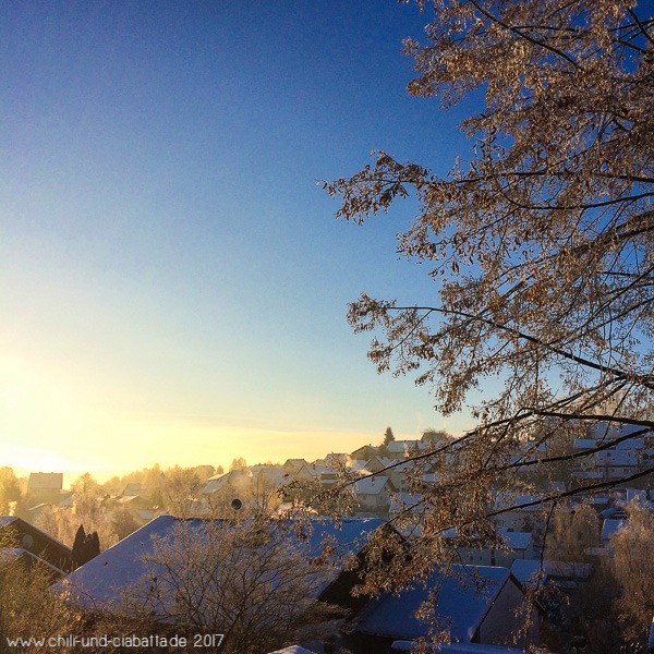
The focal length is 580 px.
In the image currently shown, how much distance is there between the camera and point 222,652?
10500 millimetres

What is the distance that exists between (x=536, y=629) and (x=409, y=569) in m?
14.7

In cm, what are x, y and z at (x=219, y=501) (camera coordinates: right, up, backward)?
(-283, -461, -1525)

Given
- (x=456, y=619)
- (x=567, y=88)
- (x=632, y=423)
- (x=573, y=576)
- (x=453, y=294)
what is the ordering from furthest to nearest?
(x=573, y=576) → (x=456, y=619) → (x=453, y=294) → (x=632, y=423) → (x=567, y=88)

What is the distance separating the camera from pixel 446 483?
632 cm

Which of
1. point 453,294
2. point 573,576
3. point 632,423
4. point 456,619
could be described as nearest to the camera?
point 632,423

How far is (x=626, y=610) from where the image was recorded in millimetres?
27156

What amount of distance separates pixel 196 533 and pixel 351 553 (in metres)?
6.87

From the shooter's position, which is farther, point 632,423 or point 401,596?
point 401,596

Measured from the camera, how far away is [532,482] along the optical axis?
732 cm

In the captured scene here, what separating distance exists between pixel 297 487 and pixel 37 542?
2886cm

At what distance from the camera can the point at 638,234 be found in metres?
5.87

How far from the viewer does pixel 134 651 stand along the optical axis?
10094mm

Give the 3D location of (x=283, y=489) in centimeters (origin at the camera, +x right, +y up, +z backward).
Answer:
(-51, -192, -681)

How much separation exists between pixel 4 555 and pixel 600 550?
3336 cm

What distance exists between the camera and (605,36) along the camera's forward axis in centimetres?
511

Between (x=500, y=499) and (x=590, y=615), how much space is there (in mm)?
28620

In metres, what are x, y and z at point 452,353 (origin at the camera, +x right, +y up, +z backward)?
(1.51, -0.32, -6.93)

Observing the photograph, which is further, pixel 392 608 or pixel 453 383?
pixel 392 608

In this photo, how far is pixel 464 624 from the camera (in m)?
15.1

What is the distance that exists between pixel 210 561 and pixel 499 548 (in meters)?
7.20

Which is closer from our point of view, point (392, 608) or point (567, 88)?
point (567, 88)

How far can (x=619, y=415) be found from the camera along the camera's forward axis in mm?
6398
